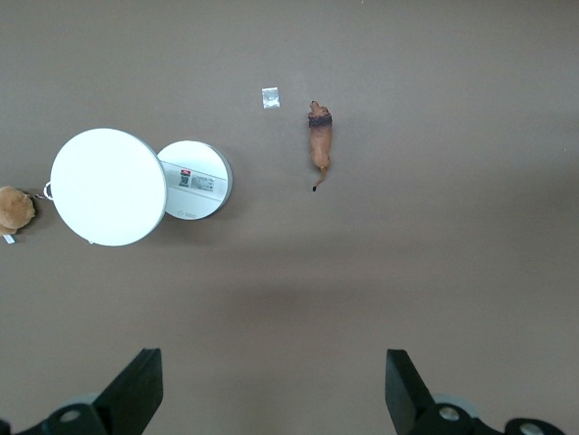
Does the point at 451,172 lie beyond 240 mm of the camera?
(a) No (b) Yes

(b) Yes

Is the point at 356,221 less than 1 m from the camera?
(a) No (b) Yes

(b) Yes

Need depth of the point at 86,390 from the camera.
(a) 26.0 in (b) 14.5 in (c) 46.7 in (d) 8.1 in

(a) 26.0 in

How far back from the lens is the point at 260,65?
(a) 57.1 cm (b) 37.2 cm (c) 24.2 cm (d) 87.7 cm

(a) 57.1 cm

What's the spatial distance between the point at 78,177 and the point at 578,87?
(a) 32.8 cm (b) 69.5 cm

(b) 69.5 cm

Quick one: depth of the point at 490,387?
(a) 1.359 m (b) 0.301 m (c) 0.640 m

(c) 0.640 m

